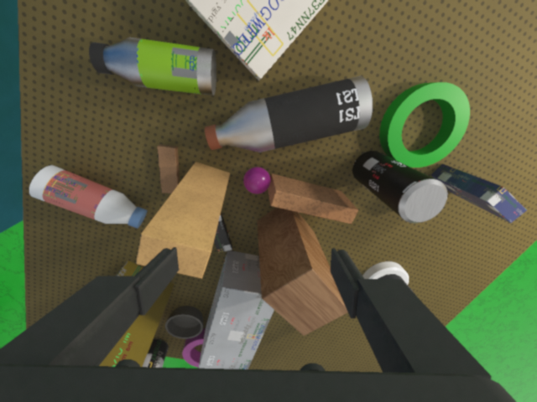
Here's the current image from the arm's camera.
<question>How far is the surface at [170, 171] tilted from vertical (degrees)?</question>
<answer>90 deg</answer>
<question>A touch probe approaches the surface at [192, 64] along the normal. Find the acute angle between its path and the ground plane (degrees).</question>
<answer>79 deg</answer>
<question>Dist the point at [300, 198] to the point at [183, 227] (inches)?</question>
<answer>6.3 inches</answer>
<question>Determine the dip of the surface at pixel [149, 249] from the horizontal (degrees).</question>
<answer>0 deg</answer>
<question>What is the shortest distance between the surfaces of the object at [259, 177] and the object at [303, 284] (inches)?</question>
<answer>1.7 inches</answer>
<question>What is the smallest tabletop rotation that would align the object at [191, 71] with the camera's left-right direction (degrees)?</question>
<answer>6 deg</answer>
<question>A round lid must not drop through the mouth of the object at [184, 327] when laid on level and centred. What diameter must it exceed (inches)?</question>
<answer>2.6 inches</answer>
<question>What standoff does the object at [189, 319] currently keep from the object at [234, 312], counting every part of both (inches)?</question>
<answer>0.3 inches</answer>
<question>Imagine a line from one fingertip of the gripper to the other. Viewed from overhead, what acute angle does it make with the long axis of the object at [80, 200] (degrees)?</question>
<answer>30 deg</answer>
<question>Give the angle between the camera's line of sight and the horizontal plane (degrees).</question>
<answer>64 deg</answer>
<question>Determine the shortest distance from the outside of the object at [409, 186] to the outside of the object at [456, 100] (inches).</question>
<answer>0.2 inches</answer>
